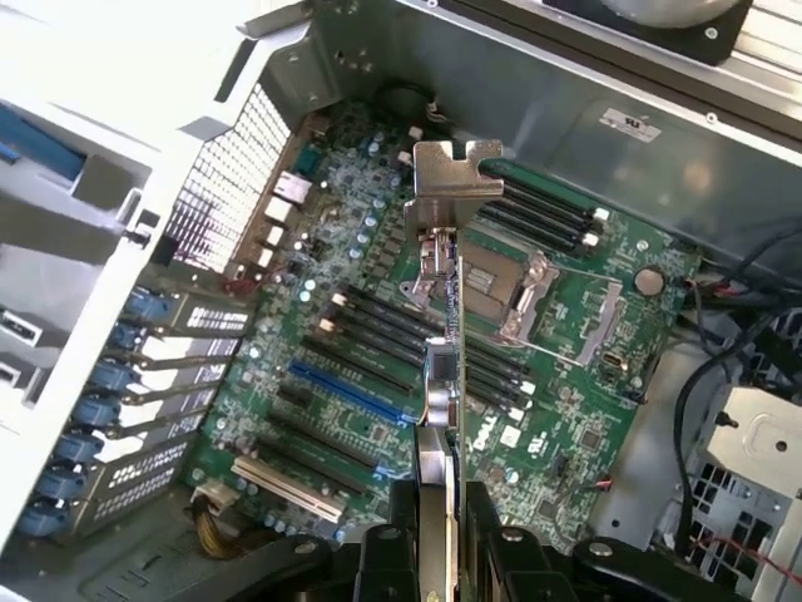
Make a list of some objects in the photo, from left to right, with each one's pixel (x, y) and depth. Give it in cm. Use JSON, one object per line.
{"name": "black cable", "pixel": [389, 85], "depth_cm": 33.8}
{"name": "green computer motherboard", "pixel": [573, 301], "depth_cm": 35.8}
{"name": "black cable", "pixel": [574, 489], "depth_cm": 34.1}
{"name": "black cable", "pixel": [702, 331], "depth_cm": 33.0}
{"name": "black cable", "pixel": [760, 302], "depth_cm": 34.4}
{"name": "black cable", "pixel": [762, 247], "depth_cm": 28.9}

